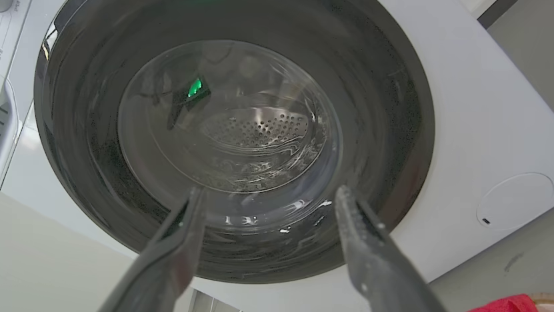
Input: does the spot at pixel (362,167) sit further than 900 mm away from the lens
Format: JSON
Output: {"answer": false}
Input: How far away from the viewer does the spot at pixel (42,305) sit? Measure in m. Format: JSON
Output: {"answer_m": 1.090}
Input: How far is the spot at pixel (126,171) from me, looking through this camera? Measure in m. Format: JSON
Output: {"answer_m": 0.471}
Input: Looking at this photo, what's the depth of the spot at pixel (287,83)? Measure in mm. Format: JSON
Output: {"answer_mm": 413}
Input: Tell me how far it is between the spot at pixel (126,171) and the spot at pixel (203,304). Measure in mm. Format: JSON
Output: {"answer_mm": 1201}
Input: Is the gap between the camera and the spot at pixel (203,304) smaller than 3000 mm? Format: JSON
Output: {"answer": true}
